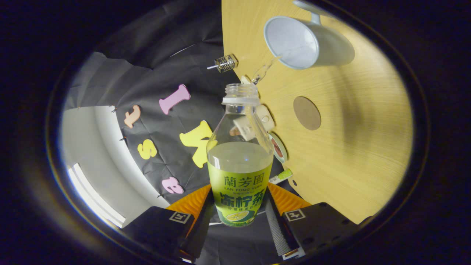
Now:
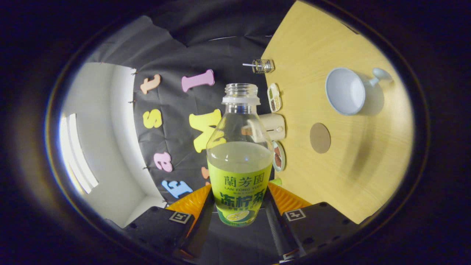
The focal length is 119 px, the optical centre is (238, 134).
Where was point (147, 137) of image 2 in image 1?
[149, 168]
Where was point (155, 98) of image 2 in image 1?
[141, 128]
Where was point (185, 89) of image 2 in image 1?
[166, 112]
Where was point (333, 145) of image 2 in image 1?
[323, 115]
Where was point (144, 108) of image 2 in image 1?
[135, 141]
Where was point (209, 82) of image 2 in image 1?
[185, 97]
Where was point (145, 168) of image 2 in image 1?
[159, 195]
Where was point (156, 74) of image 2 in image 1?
[134, 105]
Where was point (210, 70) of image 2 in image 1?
[182, 85]
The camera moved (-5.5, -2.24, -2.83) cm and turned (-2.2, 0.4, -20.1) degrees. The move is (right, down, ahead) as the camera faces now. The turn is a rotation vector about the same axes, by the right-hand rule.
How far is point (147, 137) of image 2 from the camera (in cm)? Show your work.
Same point in image 1: (149, 168)
Lens distortion: too large to triangulate
Depth ≈ 94.1 cm
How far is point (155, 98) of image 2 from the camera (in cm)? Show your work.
Same point in image 1: (141, 128)
Lens distortion: too large to triangulate
Depth ≈ 85.0 cm
